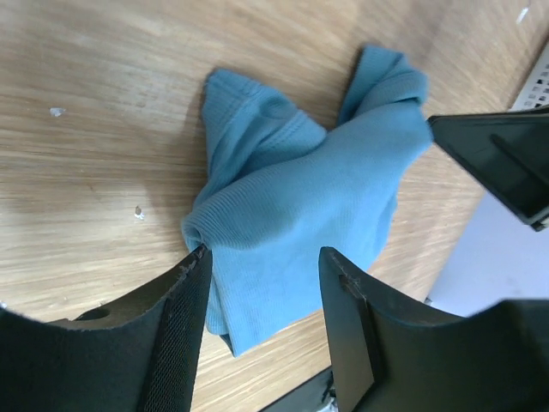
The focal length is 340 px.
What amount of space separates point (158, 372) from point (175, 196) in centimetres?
11.2

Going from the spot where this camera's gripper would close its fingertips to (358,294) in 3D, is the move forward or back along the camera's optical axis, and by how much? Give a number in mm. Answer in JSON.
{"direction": "back", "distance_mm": 62}

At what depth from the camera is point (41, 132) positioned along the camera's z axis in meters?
0.122

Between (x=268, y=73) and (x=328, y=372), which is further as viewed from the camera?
(x=328, y=372)

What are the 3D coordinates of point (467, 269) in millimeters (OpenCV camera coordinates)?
(426, 137, 739)

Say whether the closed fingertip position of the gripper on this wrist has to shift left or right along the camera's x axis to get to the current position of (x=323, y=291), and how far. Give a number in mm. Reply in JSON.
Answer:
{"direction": "right", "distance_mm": 22}

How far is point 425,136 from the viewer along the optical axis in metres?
0.197

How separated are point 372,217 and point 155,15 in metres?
0.148

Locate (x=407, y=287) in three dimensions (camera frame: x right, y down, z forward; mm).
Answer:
(233, 141, 590)

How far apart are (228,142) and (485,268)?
29.47 inches

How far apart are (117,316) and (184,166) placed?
110mm

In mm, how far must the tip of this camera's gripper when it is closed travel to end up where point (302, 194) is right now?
30

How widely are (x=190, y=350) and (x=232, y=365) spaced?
21.6 centimetres

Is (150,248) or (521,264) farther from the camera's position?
(521,264)

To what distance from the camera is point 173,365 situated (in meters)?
0.086

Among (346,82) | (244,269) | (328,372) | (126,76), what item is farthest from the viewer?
(328,372)

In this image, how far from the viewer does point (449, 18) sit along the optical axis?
0.274 m

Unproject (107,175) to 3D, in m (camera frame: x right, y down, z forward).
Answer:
(-0.073, -0.014, 0.146)

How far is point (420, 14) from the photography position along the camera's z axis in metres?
0.246

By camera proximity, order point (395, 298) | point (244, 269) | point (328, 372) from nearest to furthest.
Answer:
point (395, 298), point (244, 269), point (328, 372)

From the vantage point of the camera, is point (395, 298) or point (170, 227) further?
point (170, 227)

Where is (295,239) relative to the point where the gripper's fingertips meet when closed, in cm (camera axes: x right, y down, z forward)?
(1.4, -0.2, 2.2)

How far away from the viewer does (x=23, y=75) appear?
111 mm

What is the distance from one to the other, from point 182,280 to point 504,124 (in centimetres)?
20.0

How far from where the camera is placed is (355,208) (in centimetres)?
18.0

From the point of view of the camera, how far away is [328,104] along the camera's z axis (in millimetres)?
223

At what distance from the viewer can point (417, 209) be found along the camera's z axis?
43.6 centimetres
